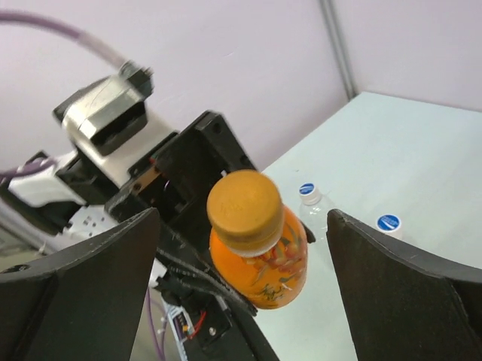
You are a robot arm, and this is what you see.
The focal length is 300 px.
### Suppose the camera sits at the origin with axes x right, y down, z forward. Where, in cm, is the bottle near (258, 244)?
(0.7, 3.1, 14.7)

